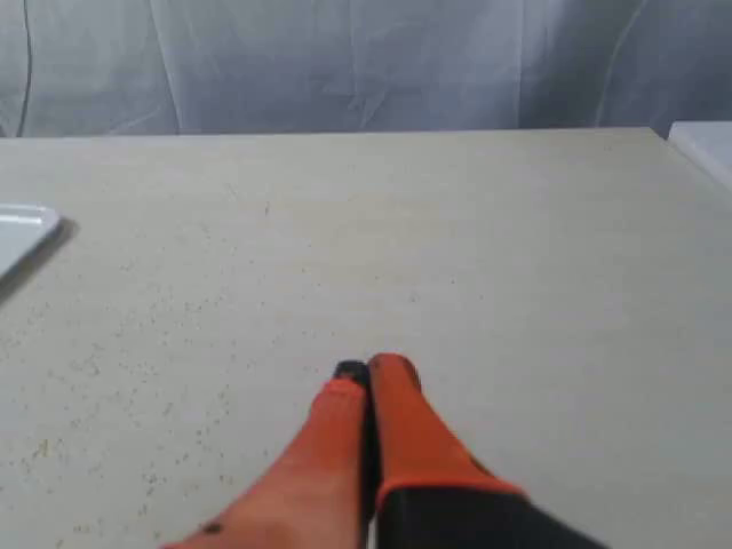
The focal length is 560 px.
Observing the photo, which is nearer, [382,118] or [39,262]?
[39,262]

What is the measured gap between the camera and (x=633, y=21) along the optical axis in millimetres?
709

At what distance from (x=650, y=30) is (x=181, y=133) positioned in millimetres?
640

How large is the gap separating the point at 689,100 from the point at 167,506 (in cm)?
78.4

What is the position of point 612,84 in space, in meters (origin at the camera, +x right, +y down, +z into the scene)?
(0.327, -0.220, 0.749)

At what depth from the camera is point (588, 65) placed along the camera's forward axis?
2.419 ft

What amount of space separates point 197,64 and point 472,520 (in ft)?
2.57

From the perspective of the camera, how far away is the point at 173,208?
0.53m

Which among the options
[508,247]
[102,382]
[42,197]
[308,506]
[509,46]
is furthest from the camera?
[509,46]

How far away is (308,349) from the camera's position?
374mm

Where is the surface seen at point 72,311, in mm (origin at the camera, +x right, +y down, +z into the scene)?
(-210, 44, 408)

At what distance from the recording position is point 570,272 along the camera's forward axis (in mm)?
443

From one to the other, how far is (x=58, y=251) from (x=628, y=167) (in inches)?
21.64

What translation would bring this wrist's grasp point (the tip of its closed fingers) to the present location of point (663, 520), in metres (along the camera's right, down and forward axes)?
(0.144, 0.098, 0.156)

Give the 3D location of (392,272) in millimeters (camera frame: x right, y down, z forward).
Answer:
(22, 17, 445)

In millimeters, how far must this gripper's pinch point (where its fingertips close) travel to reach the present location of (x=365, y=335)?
266

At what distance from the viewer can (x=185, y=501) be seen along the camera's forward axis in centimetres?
28.6

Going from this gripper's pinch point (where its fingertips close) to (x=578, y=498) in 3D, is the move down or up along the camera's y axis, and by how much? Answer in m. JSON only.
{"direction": "down", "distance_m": 0.091}

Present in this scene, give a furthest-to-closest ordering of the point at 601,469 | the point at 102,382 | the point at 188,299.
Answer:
the point at 188,299, the point at 102,382, the point at 601,469

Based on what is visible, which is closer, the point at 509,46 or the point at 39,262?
the point at 39,262

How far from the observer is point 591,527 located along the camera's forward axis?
27.4 cm

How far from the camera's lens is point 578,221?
505 mm

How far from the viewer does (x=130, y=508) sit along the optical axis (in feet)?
0.93

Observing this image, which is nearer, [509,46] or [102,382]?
[102,382]

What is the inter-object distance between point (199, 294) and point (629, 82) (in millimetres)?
626

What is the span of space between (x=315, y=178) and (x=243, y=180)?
0.07 meters

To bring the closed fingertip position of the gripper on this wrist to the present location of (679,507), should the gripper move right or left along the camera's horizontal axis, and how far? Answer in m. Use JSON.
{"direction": "right", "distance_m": 0.155}
